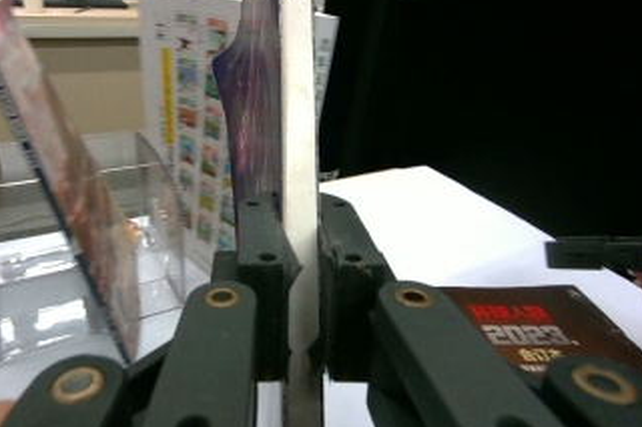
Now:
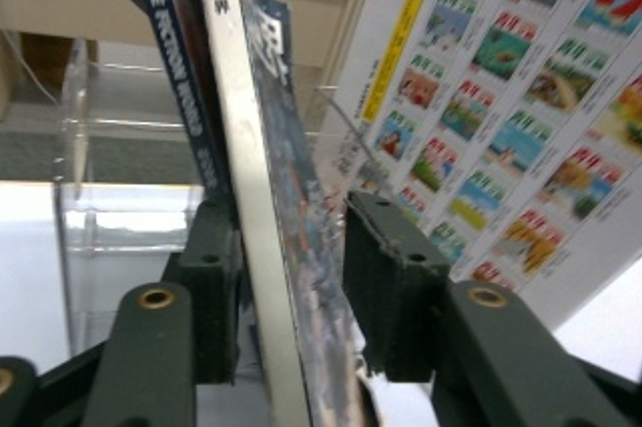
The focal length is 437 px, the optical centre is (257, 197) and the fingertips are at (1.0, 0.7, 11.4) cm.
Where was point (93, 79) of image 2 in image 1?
out of view
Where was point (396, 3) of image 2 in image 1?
[158, 70]
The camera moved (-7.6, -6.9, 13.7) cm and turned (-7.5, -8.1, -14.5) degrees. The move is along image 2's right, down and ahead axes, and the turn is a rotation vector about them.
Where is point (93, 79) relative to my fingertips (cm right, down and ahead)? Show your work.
Same point in image 1: out of view, so can't triangulate
Estimated depth ≈ 26.7 cm
Right of the camera = (x - centre x) × depth / focal length = (93 - 257) × 26.7 / 437 = -10.0 cm
Down from the camera = (y - centre y) × depth / focal length = (79 - 197) × 26.7 / 437 = -7.2 cm
From the fingertips = (right, down, depth) - fingertips = (-10.0, -7.2, 26.7) - (1.0, 0.7, 11.4) = (-11.0, -7.9, 15.3) cm
Between the fingers? no
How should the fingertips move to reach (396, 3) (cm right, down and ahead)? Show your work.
Same point in image 1: (158, 70)
Lens distortion: small
Without the rotation = (158, 70) rotated by (7.5, 8.1, 14.5) degrees = (261, -6)
Disparity in x = 261 - 396 = -135 px
Pixels from centre = 261 - 257 = 4 px
Depth = (focal length × move right - pixels from centre × move ahead) / disparity = (437 × (-7.6) - 4 × 13.7) / (-135) = (-3321.2 - 54.8) / (-135) = -3376 / (-135) = 25.0 cm
Right of the camera = (x - centre x) × depth / focal length = (396 - 257) × 25.0 / 437 = 8.0 cm
Down from the camera = (y - centre y) × depth / focal length = (3 - 197) × 25.0 / 437 = -11.1 cm
From the fingertips = (right, down, depth) - fingertips = (8.0, -11.1, 25.0) - (1.0, 0.7, 11.4) = (7.0, -11.8, 13.6) cm
Between the fingers? no
